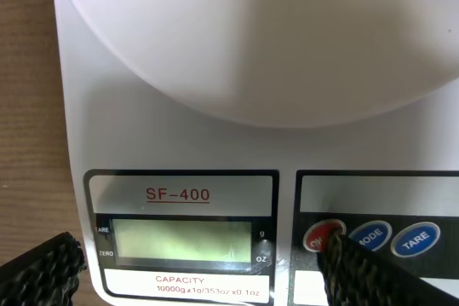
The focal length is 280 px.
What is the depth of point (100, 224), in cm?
10.3
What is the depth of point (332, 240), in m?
0.09
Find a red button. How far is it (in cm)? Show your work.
Position in the image: (315, 238)
Opposite edges: (305, 247), (340, 220)
Size in pixels = √((340 − 305)² + (247 − 220)²) = 44 px
True size ≈ 1.5 cm
Depth = focal length × true size ÷ size in pixels = 280 × 1.5 ÷ 44 = 9.5 cm
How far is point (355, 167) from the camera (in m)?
0.09
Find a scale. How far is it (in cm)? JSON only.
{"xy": [209, 211], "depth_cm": 9.6}
